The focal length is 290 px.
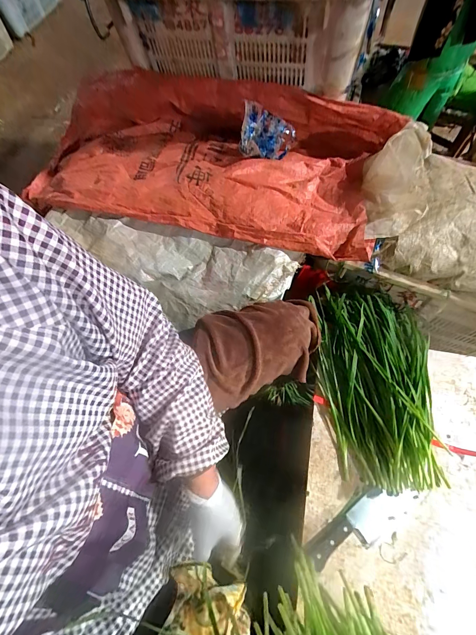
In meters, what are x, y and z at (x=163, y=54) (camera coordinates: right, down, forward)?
(-0.178, -0.628, 0.696)

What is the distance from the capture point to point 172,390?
40.5 cm

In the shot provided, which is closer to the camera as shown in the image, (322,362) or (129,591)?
(129,591)

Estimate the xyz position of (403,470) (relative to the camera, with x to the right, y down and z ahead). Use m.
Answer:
(0.293, 0.271, 0.518)

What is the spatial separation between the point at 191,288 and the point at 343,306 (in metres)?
0.374

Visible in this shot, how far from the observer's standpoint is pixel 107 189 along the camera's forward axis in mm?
709

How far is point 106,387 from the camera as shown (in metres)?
0.285

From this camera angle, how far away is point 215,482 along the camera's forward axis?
41.6 centimetres

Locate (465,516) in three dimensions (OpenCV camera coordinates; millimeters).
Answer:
(414, 362, 530)

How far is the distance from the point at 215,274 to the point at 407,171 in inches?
20.23

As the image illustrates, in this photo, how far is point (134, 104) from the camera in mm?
811

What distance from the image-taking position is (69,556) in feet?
0.884

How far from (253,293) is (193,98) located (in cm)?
52.6

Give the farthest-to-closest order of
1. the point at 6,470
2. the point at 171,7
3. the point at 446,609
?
the point at 171,7
the point at 446,609
the point at 6,470

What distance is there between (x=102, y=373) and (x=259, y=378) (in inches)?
12.29

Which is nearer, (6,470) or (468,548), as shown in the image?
(6,470)

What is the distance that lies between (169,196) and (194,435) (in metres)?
0.557

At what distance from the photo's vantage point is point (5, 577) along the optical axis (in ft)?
0.687

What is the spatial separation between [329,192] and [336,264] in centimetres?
21.4

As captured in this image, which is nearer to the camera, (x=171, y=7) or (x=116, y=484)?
(x=116, y=484)

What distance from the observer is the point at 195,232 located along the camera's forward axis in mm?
701

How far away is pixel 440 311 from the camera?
74.9 cm

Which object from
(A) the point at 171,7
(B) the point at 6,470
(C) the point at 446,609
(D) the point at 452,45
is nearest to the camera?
(B) the point at 6,470
